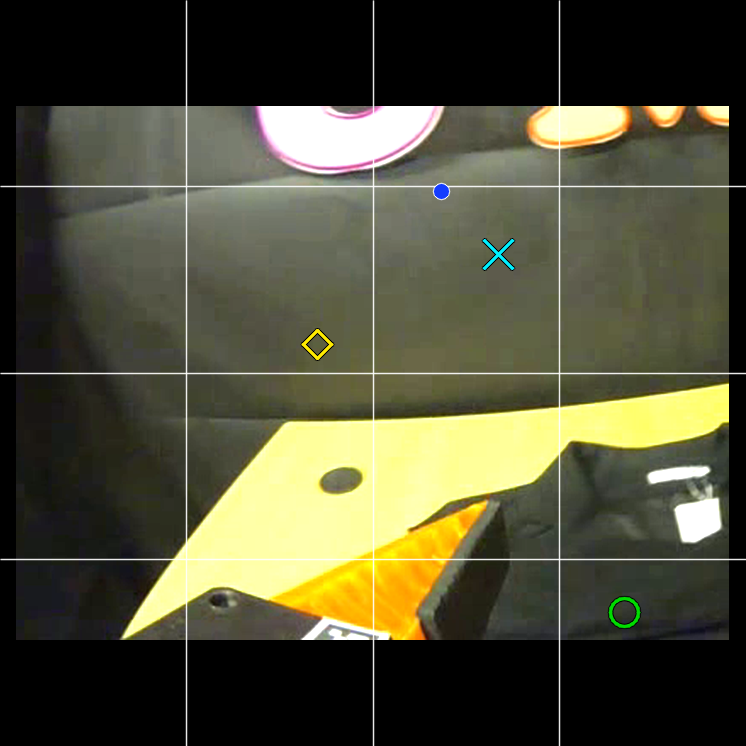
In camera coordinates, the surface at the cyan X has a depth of 0.58m.
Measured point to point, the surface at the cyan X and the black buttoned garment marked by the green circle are 0.45m apart.
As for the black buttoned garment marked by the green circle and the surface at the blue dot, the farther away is the surface at the blue dot.
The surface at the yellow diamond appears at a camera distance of 0.72m.
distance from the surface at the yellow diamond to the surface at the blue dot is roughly 0.28m
